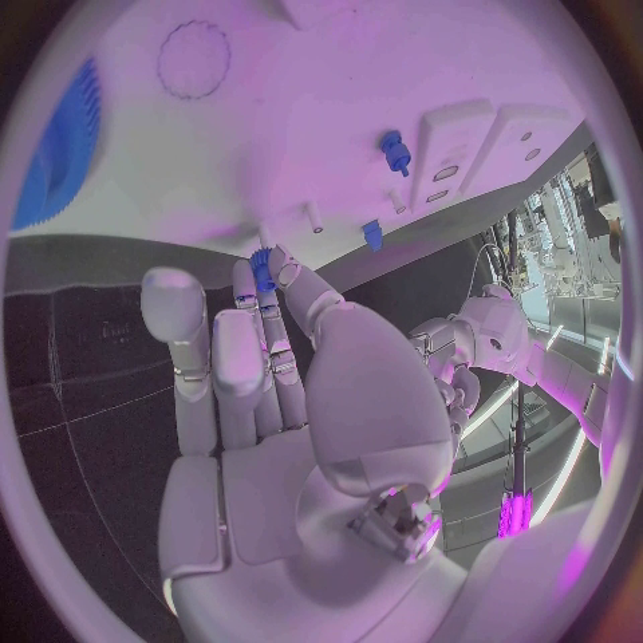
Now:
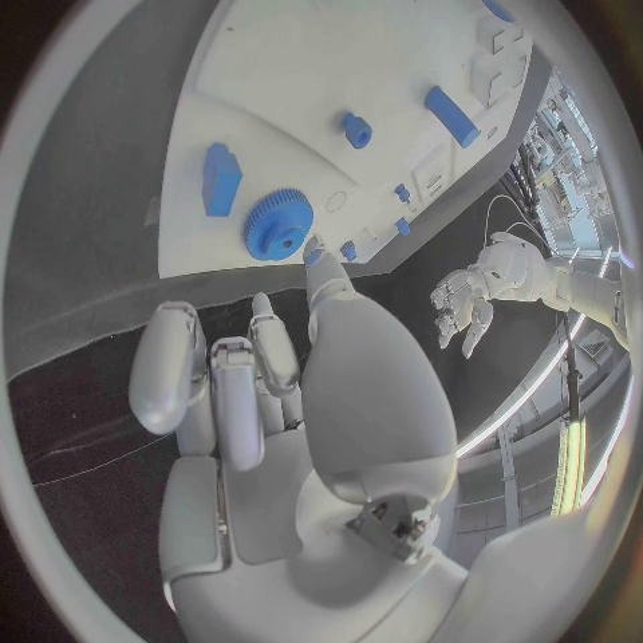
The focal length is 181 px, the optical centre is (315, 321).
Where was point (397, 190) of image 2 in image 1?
[385, 143]
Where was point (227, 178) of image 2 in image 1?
moved
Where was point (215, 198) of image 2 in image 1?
moved
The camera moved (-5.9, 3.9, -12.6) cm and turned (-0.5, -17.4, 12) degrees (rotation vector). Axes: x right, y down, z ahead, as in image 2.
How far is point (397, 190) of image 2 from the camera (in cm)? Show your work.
In image 1: (385, 143)
Lens distortion: too large to triangulate
Estimated depth ≈ 19.6 cm
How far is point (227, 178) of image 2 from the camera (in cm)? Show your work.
In image 1: it moved, so can't triangulate
Estimated depth ≈ 6.3 cm
